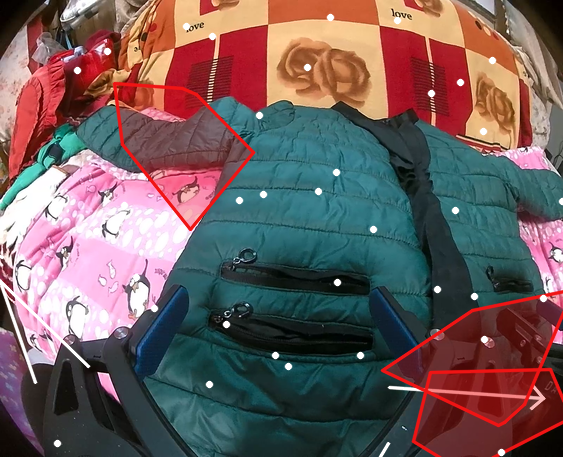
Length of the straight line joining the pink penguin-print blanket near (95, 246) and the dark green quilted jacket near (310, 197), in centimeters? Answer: They're about 27.5 cm apart.
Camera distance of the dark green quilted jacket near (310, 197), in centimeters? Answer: Approximately 20.3 cm.
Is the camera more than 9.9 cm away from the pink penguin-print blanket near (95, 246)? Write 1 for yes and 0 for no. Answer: 1
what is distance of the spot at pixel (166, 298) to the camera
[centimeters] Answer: The spot at pixel (166, 298) sits about 9.2 cm away.
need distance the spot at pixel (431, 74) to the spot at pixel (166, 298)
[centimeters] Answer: About 61.6 cm.
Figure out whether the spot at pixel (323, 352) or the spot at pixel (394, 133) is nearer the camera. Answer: Closer: the spot at pixel (323, 352)
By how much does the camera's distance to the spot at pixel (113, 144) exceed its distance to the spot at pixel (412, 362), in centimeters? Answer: Roughly 23.2 cm.
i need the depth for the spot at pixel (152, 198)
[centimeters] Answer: About 26.6 cm.
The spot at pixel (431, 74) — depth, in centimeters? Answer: It's about 31.2 cm away.
